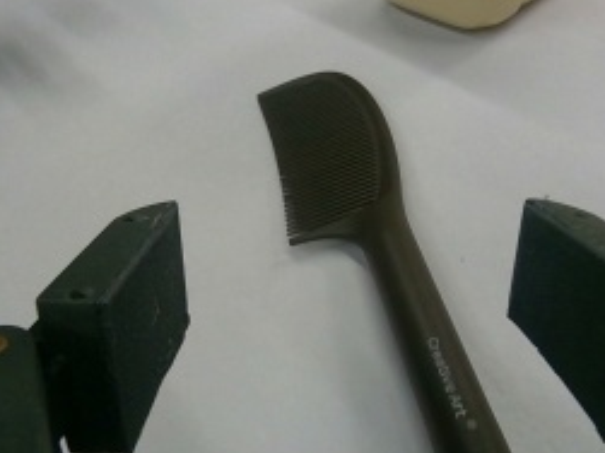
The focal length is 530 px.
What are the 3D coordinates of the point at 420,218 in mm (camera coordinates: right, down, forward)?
(46, -3, 202)

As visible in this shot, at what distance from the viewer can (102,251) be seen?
8.4 cm

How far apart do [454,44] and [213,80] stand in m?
0.13

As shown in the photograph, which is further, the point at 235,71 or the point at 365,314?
the point at 235,71

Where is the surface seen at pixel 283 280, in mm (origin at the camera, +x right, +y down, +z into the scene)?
(-7, 21, 198)

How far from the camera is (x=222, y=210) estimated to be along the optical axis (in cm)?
22.8

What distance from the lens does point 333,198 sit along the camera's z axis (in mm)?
207

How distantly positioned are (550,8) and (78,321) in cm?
27.9

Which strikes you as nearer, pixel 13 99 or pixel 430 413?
pixel 430 413

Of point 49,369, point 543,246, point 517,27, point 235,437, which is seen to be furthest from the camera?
point 517,27

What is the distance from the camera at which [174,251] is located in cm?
9.8

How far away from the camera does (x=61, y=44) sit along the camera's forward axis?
355 millimetres

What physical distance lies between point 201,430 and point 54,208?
0.14 m

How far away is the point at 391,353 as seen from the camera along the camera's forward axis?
0.557 feet

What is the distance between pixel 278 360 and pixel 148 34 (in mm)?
248

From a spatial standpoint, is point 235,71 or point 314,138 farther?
point 235,71

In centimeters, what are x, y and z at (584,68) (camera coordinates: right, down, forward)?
(12.6, -7.1, 23.4)

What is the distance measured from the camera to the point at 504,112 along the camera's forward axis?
228mm

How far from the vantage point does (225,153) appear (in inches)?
9.87

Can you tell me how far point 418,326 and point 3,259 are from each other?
0.626 feet

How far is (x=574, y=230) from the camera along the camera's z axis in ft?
0.29

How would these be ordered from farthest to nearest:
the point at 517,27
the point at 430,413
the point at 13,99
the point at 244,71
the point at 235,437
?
the point at 13,99
the point at 244,71
the point at 517,27
the point at 235,437
the point at 430,413
